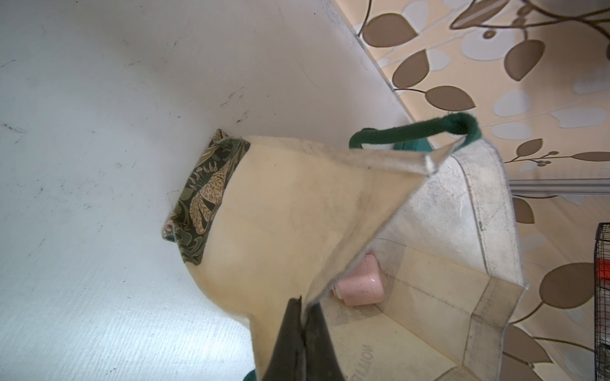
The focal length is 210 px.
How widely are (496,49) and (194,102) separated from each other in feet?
1.655

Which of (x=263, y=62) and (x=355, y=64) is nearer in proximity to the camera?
(x=263, y=62)

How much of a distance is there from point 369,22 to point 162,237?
1.579 ft

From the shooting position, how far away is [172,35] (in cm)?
22.8

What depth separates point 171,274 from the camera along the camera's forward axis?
0.231m

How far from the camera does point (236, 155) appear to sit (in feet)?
0.786

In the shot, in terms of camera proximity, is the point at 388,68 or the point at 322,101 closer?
the point at 322,101

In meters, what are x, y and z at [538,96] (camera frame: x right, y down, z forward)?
(0.466, -0.175, 0.424)

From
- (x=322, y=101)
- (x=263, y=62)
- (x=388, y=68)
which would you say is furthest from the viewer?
(x=388, y=68)

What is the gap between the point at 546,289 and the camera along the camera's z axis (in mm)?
575

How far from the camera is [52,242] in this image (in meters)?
0.178

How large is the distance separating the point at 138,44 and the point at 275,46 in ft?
0.541

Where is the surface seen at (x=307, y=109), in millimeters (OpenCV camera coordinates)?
(4, -121, 342)

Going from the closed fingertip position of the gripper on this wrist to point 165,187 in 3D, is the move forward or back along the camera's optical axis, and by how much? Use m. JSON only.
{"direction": "forward", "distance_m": 0.131}

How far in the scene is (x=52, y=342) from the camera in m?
0.179

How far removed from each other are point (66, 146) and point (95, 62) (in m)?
0.075

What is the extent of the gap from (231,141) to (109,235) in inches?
5.76

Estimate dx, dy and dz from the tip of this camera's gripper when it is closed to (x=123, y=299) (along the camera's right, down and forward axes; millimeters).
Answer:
(-176, 50, 111)

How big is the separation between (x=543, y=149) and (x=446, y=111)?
0.258 m

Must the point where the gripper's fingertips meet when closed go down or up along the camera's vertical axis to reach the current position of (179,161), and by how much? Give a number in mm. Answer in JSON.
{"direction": "up", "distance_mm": 79}

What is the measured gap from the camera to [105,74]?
0.643 feet

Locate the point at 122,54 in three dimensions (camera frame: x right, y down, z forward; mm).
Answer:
(-174, -121, 203)

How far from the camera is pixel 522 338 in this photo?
57.2 centimetres

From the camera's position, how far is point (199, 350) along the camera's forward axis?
24.8 cm

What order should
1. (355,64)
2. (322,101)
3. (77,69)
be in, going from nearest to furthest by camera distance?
(77,69), (322,101), (355,64)

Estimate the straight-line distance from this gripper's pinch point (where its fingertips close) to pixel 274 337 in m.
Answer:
0.031

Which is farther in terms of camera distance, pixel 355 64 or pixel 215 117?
pixel 355 64
